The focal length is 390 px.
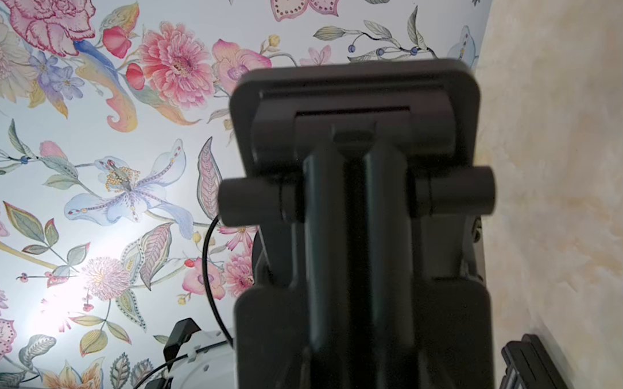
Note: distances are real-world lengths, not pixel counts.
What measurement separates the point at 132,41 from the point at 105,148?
0.616 ft

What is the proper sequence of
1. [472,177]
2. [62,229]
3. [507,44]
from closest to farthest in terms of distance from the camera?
[472,177] < [507,44] < [62,229]

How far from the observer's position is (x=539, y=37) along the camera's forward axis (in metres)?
0.35

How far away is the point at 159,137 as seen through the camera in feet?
2.35

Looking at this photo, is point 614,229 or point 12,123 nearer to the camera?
point 614,229

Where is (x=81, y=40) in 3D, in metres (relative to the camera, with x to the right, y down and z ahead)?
(-0.362, -0.233, 0.664)

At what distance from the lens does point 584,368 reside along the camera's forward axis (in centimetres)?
24.8

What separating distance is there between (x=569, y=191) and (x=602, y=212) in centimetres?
4.3

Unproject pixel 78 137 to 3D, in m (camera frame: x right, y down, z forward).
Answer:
(-0.394, -0.095, 0.733)

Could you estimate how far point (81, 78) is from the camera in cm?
68.9

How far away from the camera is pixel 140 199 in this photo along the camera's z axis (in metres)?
0.77

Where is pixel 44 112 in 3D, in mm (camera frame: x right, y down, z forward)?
(-443, -133, 721)

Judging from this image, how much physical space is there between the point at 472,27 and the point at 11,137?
2.637 feet

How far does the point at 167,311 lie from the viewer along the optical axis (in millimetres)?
868

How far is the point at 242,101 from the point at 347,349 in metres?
0.06

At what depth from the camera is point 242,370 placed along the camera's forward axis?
4.01 inches

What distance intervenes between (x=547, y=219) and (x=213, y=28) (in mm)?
553

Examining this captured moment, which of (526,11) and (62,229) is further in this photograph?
(62,229)

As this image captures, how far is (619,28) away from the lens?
23.4 centimetres

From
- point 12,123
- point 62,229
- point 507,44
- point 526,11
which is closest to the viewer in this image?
point 526,11

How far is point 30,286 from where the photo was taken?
87.5 cm

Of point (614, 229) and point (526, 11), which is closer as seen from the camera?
point (614, 229)

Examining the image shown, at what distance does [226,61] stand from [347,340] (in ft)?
2.07
